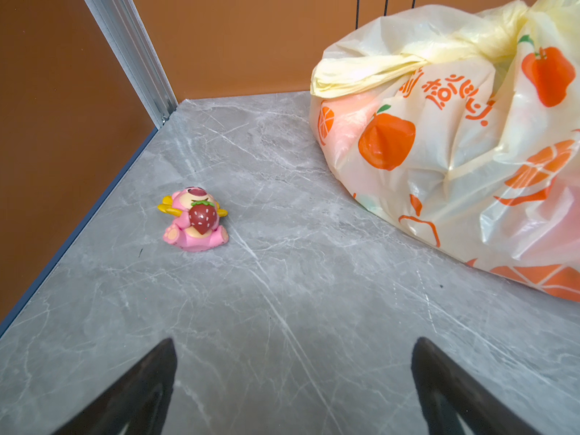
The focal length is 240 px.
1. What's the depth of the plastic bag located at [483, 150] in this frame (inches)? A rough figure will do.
Approximately 6 in.
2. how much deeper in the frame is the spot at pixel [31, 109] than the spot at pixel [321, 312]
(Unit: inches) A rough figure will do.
3 in behind.
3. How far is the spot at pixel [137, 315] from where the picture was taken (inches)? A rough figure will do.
Around 7 in.
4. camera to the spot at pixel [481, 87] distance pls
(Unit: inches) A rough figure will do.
About 7 in.
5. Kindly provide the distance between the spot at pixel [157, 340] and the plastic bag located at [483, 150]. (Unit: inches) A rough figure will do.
Around 10 in, point to point.
